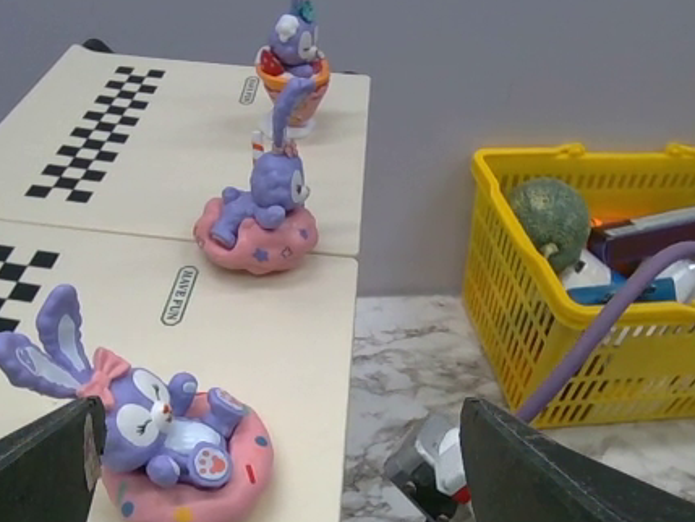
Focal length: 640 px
In the pointing direction, the distance still to close between the jaws and the purple rabbit at (153, 438) is 3 centimetres.
Measured left/right from the fingertips, the purple rabbit at (153, 438) sits 5 centimetres left.
In the gripper's forward direction, the gap from the tips to the pink doughnut at (182, 511) measures 1 centimetre.
In the photo, the pink doughnut at (182, 511) is found to the left of the gripper.
